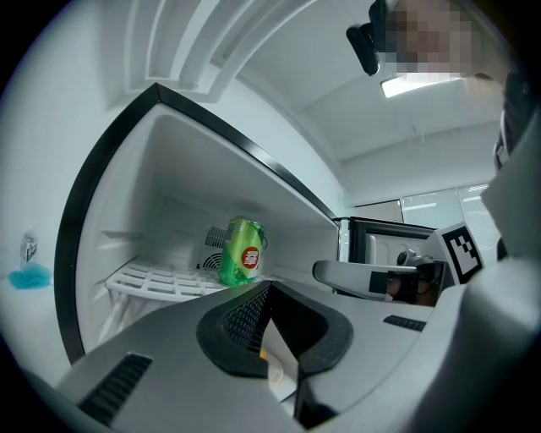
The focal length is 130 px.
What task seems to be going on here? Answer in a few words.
Handling a drink in a fridge
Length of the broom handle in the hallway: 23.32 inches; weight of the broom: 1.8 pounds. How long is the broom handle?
The broom handle is 23.32 inches long.
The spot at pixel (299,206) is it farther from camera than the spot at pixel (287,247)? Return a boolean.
false
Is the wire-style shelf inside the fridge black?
No, it's white.
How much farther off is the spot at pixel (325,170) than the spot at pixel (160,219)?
approximately 53.8 in
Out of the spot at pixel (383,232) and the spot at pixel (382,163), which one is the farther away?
the spot at pixel (382,163)
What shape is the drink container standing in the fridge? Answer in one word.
Cylindrical
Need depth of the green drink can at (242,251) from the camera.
approximately 7.4 in
